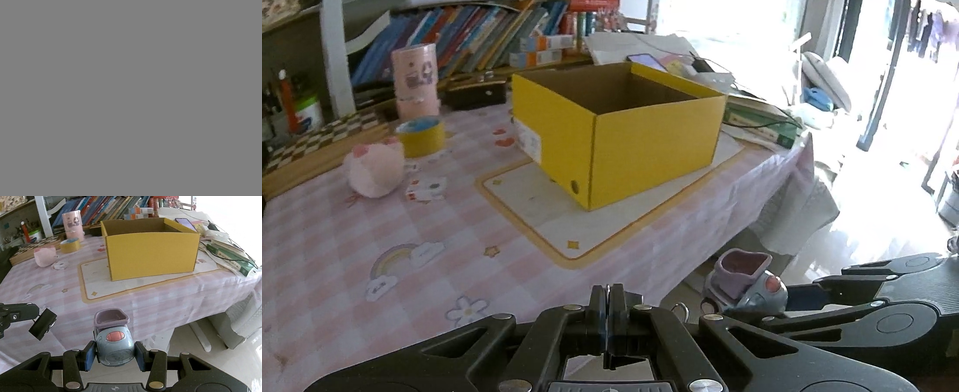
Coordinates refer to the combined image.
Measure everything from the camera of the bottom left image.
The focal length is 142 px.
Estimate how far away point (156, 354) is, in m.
0.089
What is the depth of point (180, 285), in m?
0.315
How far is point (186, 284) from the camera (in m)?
0.316
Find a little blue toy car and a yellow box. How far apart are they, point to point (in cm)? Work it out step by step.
Little blue toy car: pixel (114, 345), depth ≈ 11.6 cm
Yellow box: pixel (150, 261), depth ≈ 31.2 cm
Offset across the image ≈ 17.1 cm
Depth offset = 31.2 − 11.6 = 19.6 cm
Straight-line distance = √(offset across the image² + depth offset²) = √(17.1² + 19.6²) = 26.0 cm
